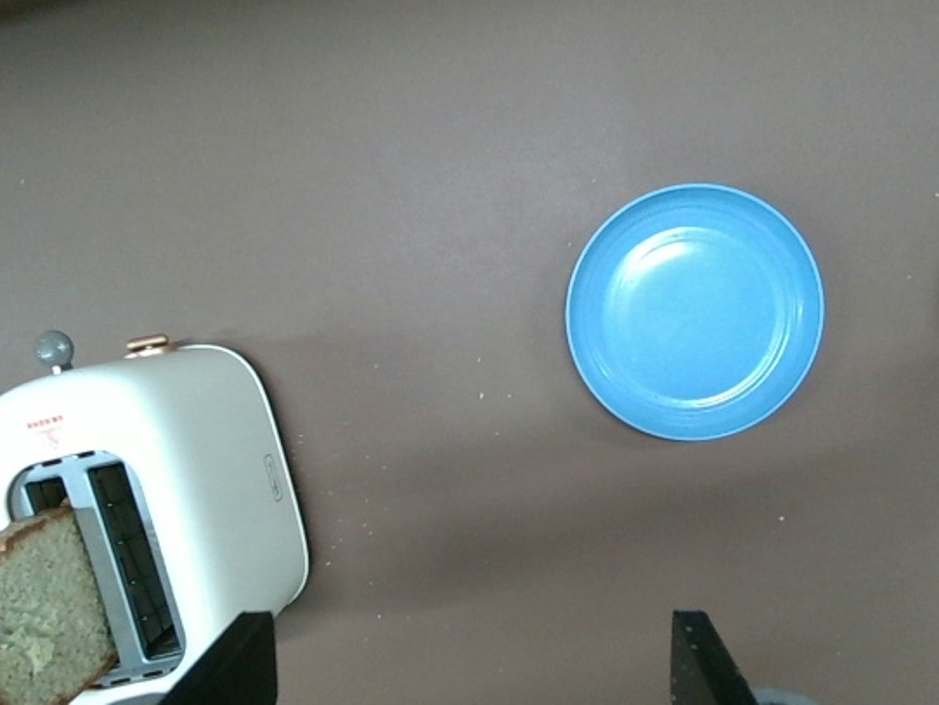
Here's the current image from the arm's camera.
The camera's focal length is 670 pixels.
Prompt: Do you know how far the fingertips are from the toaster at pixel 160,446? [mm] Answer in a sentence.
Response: Measured from the fingertips, the toaster at pixel 160,446 is 323mm away.

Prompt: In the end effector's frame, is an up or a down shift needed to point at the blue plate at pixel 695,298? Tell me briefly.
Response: Go up.

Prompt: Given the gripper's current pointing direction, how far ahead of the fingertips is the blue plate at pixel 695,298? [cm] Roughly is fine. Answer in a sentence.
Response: Depth-wise, along the approach, the blue plate at pixel 695,298 lies in front of the fingers by 38cm.

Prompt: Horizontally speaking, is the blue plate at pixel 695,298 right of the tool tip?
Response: yes

